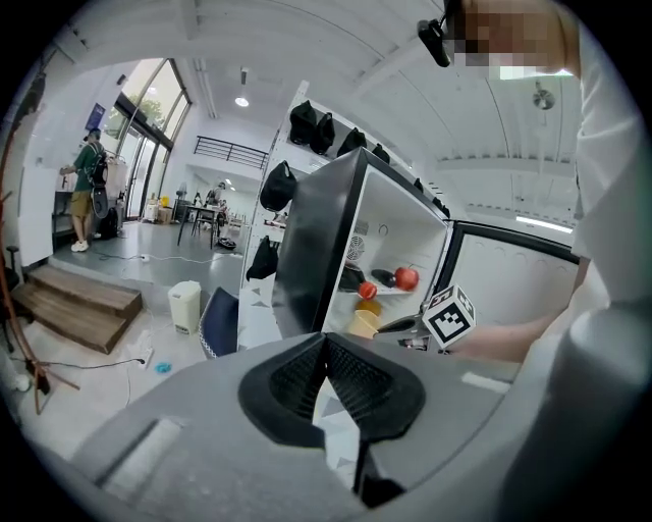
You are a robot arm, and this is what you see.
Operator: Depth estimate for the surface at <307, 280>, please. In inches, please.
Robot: 12.1 inches
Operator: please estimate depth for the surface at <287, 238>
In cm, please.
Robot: 47.5 centimetres
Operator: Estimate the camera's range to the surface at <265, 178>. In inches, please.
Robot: 28.3 inches
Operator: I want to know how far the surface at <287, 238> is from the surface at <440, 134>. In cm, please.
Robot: 267.7 centimetres
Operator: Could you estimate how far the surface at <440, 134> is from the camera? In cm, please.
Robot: 152.1 centimetres
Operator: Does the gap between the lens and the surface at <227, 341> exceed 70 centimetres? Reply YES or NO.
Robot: NO
